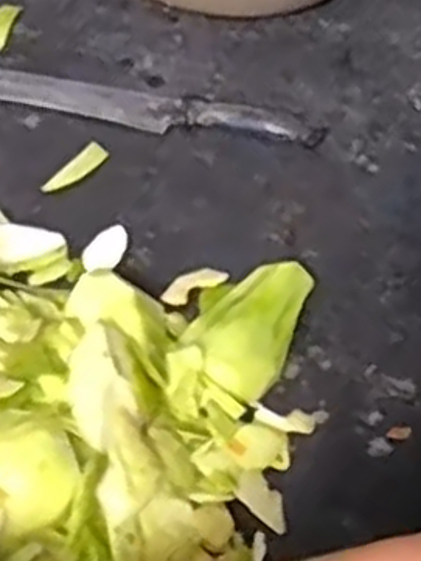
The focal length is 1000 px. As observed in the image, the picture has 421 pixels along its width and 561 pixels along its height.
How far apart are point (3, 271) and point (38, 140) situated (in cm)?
14.7

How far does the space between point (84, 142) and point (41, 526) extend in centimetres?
37.8

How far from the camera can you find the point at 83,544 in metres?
0.575

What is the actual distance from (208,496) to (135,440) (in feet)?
0.190

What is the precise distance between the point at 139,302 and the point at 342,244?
0.587 feet

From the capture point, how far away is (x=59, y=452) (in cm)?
58.7

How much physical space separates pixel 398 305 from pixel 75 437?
0.890 feet

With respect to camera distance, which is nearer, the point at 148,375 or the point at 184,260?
the point at 148,375

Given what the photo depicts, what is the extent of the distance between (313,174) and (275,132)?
0.160 ft

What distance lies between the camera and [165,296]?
2.414 feet

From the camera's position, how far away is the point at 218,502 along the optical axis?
2.029 feet

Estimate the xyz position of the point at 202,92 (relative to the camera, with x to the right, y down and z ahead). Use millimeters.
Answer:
(-6, -165, 906)

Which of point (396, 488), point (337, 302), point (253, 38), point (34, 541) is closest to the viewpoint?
point (34, 541)

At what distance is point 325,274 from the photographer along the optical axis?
75.4cm

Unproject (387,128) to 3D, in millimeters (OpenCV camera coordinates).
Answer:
(155, -132, 876)

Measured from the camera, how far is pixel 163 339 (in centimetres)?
68.4

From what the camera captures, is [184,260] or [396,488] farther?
[184,260]

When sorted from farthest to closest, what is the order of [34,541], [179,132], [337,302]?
[179,132]
[337,302]
[34,541]

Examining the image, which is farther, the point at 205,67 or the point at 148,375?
the point at 205,67

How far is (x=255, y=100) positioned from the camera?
89.0cm

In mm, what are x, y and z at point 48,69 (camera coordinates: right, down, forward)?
(-141, -185, 916)

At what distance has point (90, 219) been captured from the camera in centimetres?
79.5

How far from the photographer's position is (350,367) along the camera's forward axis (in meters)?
0.695
